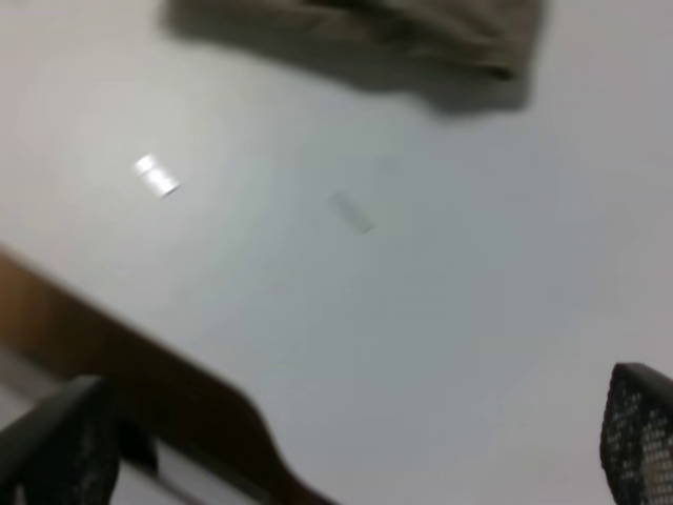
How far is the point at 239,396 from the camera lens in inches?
14.18

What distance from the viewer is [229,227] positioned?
0.39 m

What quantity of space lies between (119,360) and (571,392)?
0.833 feet

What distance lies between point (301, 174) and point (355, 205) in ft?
0.13

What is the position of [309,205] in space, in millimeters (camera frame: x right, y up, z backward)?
(-18, 29, -390)

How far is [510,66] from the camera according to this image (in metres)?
0.38

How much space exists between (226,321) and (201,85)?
15.5cm

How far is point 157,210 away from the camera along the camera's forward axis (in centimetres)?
39.2

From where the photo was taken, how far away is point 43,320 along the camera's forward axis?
14.78 inches

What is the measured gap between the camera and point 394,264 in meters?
0.38

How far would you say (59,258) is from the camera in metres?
0.39

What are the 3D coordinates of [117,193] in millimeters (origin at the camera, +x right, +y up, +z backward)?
(-136, 37, -396)

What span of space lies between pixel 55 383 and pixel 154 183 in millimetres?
129

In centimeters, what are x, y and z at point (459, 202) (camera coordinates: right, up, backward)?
(7.3, 3.1, -38.8)

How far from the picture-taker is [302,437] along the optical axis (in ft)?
1.16

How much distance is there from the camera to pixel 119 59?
420mm

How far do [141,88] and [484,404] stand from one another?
0.939 ft

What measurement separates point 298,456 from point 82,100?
259mm

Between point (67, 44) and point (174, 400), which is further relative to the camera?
point (67, 44)
